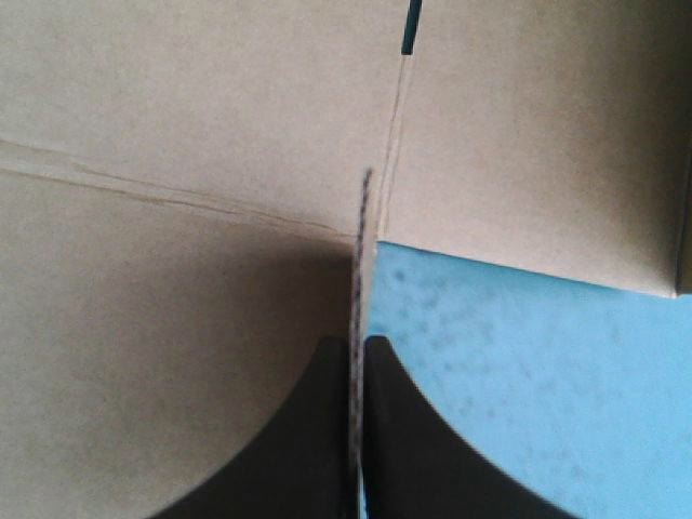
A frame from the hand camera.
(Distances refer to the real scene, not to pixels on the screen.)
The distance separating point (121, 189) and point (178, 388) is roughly 62 millimeters.
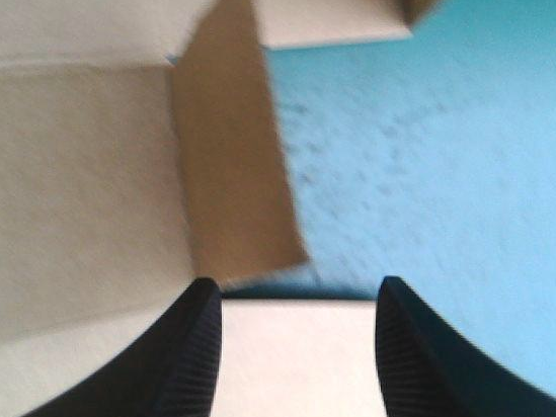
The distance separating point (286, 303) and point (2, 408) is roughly 120 millimeters.
